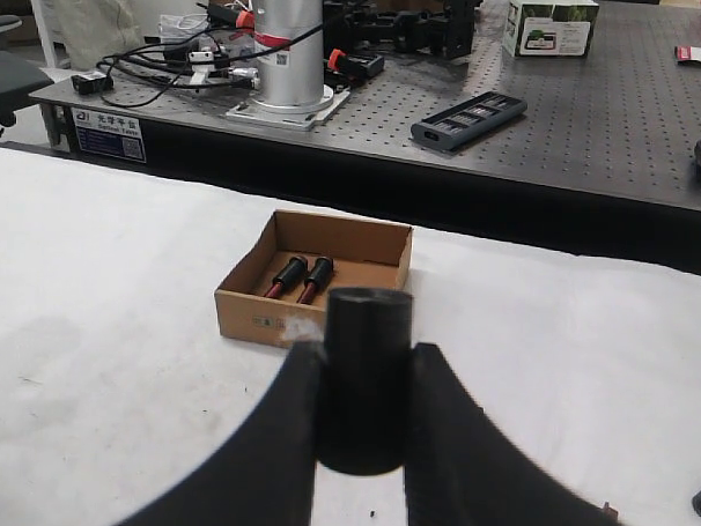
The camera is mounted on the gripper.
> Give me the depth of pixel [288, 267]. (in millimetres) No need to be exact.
559 mm.
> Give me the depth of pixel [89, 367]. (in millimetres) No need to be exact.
484 mm.
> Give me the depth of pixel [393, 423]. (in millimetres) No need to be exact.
107 mm.
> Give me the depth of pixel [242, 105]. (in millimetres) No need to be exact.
799 mm.
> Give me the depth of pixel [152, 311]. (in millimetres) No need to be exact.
541 mm.
